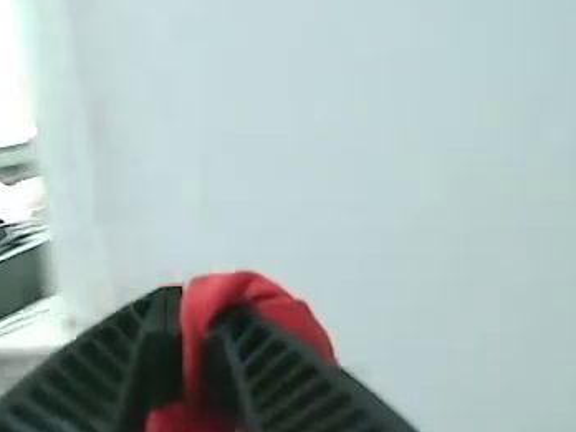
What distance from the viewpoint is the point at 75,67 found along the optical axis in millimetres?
540

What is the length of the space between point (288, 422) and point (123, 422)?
0.071 feet

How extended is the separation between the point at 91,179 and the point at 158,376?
0.457 metres

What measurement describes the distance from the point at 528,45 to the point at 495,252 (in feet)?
0.411

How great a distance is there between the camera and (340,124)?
489mm

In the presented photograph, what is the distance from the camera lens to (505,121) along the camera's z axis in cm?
45.4

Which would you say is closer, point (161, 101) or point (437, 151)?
point (437, 151)

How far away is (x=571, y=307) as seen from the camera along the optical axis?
1.522 feet

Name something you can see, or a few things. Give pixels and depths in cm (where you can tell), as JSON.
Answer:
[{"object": "plain wall panel", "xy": [451, 81], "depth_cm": 45.9}, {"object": "red shirt", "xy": [285, 312]}]

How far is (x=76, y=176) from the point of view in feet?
1.806

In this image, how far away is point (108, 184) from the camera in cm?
55.5

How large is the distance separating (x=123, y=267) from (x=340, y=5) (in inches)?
9.90

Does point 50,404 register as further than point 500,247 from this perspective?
No

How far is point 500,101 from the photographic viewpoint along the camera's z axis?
17.81 inches

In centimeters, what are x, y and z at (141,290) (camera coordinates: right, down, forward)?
(-11.1, 5.7, 56.2)

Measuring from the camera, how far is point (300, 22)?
485 millimetres

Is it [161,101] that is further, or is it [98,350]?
[161,101]

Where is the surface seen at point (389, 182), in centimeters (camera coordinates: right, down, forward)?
(6.5, -2.1, 48.5)
